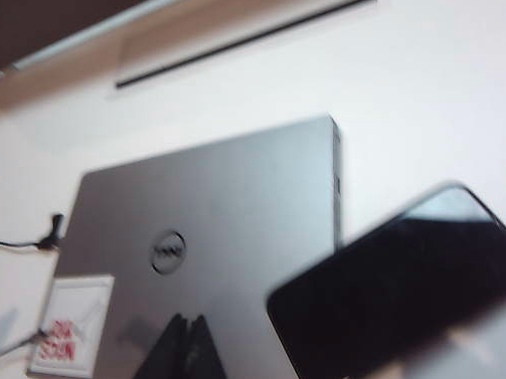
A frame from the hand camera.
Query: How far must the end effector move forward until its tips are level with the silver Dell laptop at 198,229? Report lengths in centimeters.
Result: 25.9 centimeters.
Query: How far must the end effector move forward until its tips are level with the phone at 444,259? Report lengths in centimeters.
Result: 15.9 centimeters.
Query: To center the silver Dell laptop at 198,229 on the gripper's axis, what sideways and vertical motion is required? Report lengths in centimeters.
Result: Shift 2.9 centimeters to the left and 19.3 centimeters down.
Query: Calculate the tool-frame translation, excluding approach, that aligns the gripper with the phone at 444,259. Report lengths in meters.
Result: The alignment correction needed for the phone at 444,259 in the tool frame is 0.141 meters to the right and 0.129 meters down.
